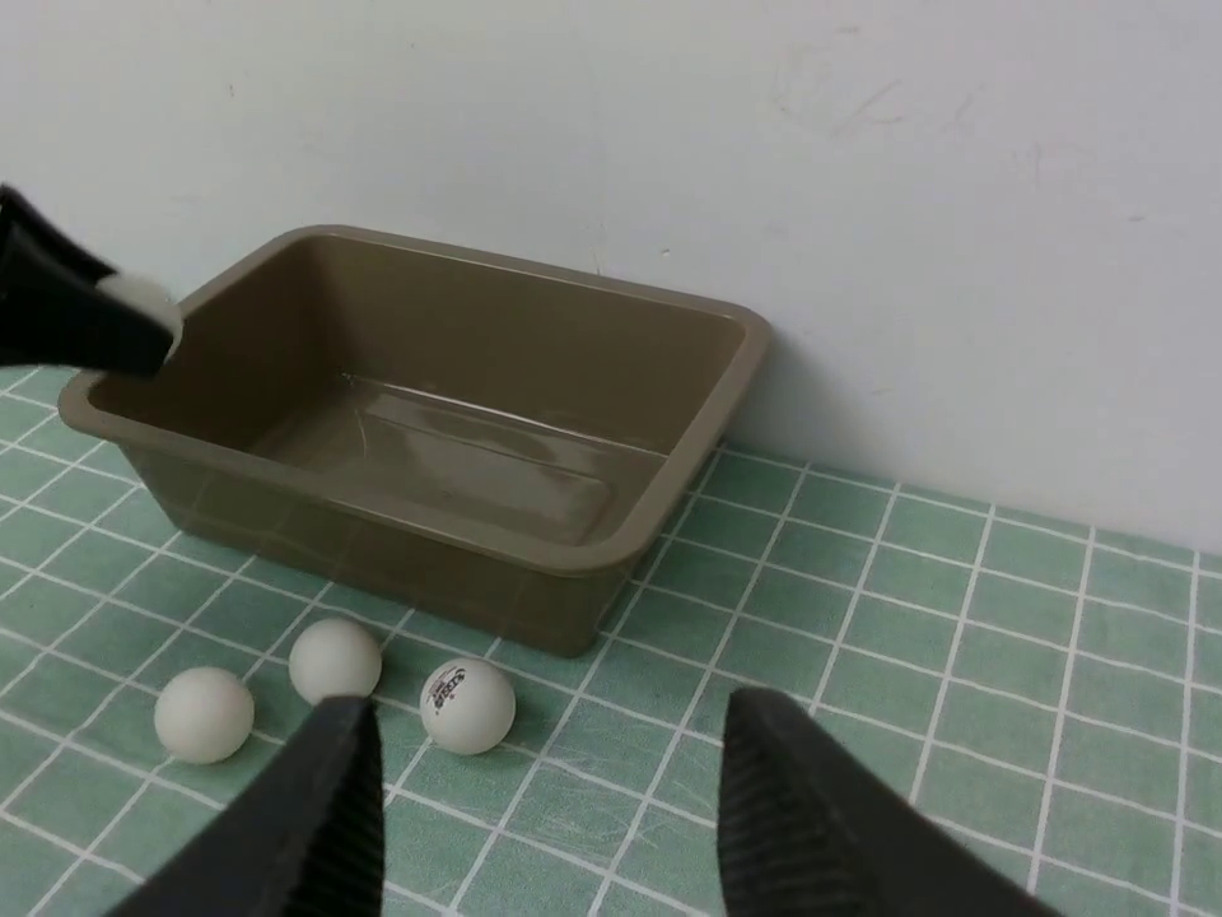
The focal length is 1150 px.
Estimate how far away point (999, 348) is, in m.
0.569
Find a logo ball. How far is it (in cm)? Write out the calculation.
Position in the image: (467, 704)
Edges: (418, 706), (516, 706)
Apparent size = 516 - 418 = 98 px
True size: about 4.1 cm
Distance from the camera = focal length * true size / apparent size = 1150 * 4.1 / 98 = 48.1 cm
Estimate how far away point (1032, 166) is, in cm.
51.0
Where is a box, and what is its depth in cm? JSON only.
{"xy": [435, 527], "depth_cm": 48.2}
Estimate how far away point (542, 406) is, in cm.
68.3
